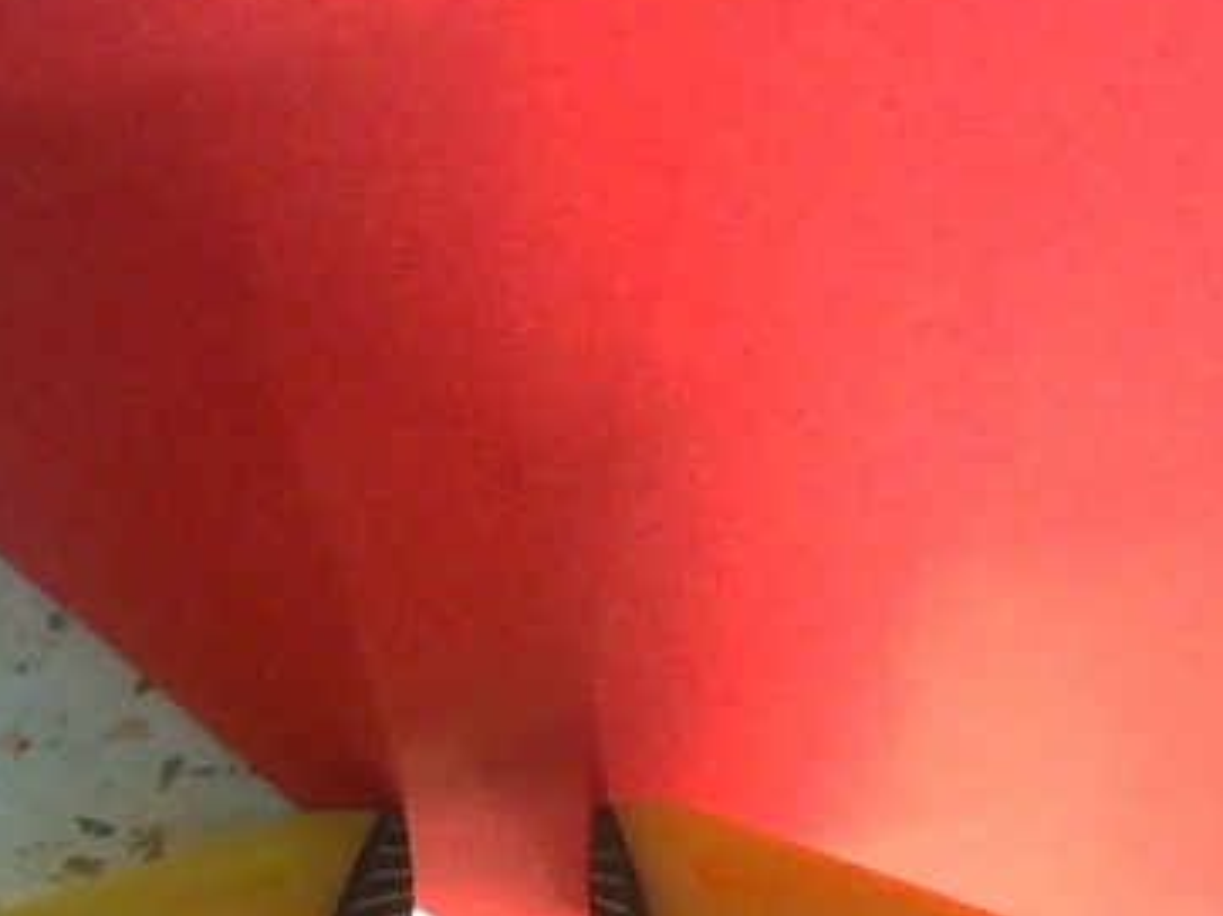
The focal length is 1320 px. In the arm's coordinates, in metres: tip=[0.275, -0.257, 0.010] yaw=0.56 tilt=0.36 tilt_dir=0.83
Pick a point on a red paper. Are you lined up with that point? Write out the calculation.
Red paper: pixel (680, 187)
Going straight down, the gripper lands at: (489, 860)
Gap right in the picture ≈ 0.011 m
Gap up in the picture ≈ 0.048 m
Picture right, in the arm's axes = (cos(yaw), sin(yaw)) = (cos(0.56), sin(0.56)) = (0.847, 0.531)
Picture up, in the arm's axes = (-sin(yaw), cos(yaw)) = (-0.531, 0.847)
Move = gap right × picture right + gap up × picture up = 0.011 × (0.847, 0.531) + 0.048 × (-0.531, 0.847) = (-0.016, 0.046) m
Target = tip + move = (0.275, -0.257) + (-0.016, 0.046) = (0.259, -0.211) m
Length of the move = √((-0.016)² + 0.046²) = 0.049 m
Lined up (within 0.02 m)? 0.049 ≥ 0.02, so no
